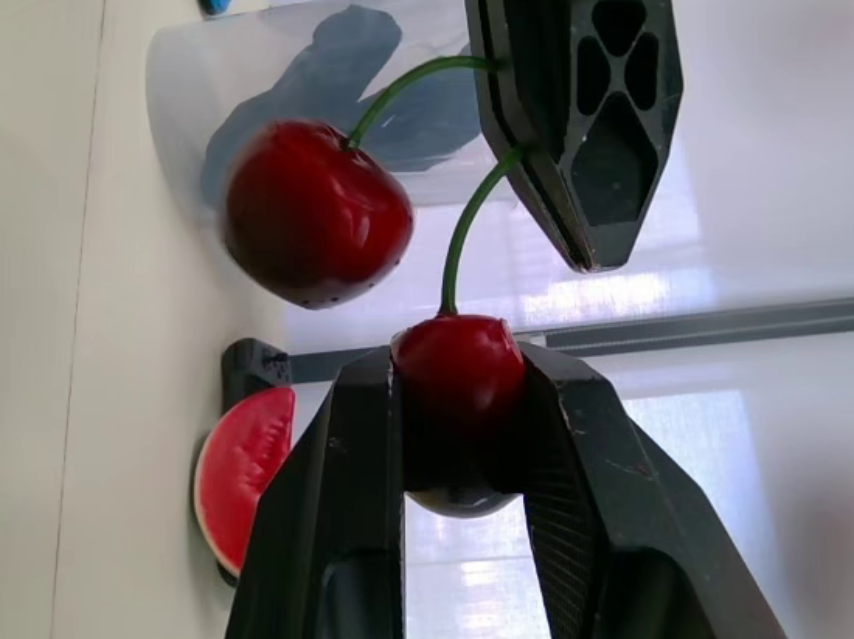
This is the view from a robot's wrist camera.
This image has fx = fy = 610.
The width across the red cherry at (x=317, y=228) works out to 0.031m.
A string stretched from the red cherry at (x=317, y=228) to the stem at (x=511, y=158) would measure 0.034m.
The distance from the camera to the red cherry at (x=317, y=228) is 0.094m.
